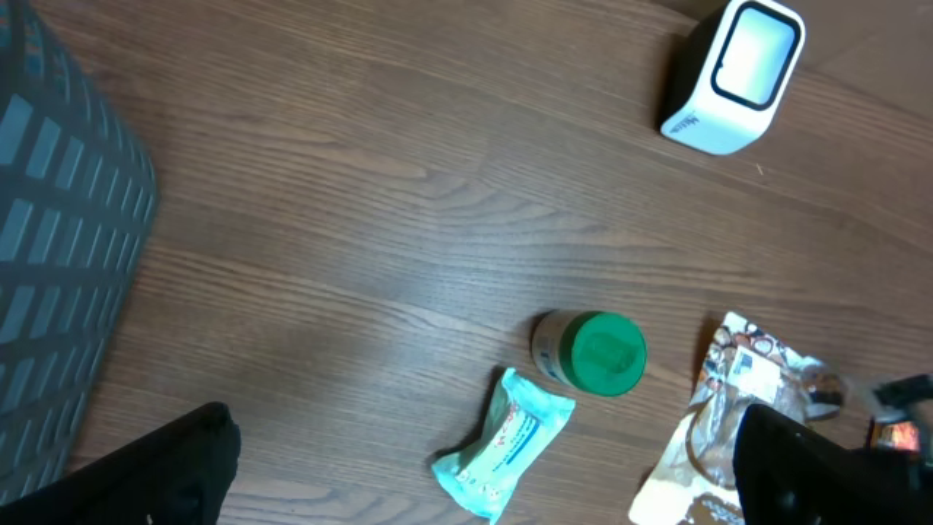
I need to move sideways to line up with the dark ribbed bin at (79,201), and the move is 21 cm to the left.
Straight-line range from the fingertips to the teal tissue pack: 32 cm.
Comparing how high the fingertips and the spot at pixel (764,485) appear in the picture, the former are higher.
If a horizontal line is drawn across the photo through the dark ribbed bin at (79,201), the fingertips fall below it.
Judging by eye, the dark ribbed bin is 25 cm from the camera.
